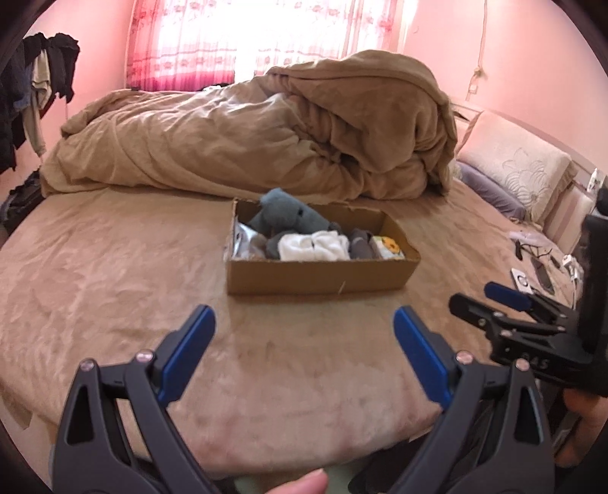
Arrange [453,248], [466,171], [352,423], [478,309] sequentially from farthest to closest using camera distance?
[466,171] → [453,248] → [352,423] → [478,309]

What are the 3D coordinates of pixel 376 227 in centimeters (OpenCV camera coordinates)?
(12.9, -3.2, 39.1)

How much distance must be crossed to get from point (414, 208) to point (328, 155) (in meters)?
0.28

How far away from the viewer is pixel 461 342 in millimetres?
260

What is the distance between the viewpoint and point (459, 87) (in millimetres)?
1305

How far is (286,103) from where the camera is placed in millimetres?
415

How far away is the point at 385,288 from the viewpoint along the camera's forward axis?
12.50 inches

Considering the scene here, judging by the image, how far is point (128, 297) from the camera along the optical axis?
0.752 ft

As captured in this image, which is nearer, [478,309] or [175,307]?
[478,309]

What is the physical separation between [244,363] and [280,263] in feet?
0.37

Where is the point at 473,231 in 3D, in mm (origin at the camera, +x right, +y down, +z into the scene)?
(503, -43, 553)

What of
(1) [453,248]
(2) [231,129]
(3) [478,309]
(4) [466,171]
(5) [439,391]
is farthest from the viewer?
(4) [466,171]

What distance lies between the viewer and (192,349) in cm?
8.8

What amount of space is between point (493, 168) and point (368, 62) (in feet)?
3.60

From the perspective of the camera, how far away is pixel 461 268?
39.6cm

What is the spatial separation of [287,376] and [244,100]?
2.116ft

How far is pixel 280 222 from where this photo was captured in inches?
11.51

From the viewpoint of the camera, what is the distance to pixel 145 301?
9.15 inches

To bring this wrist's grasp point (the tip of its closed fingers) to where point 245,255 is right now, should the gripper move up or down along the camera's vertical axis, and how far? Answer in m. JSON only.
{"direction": "up", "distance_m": 0.025}

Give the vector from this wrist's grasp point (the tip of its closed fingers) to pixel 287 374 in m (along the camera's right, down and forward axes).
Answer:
(-0.015, 0.096, 0.081)

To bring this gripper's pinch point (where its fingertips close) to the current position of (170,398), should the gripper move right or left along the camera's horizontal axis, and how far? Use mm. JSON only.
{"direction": "left", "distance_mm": 49}

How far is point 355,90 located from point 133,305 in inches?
18.93

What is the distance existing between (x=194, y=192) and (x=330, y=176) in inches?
11.84

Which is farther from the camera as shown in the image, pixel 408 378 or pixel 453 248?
pixel 453 248

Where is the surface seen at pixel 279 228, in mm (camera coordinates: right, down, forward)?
(-29, -22, 296)

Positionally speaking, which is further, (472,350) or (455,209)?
(455,209)

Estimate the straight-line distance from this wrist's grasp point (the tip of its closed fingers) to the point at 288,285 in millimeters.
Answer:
143
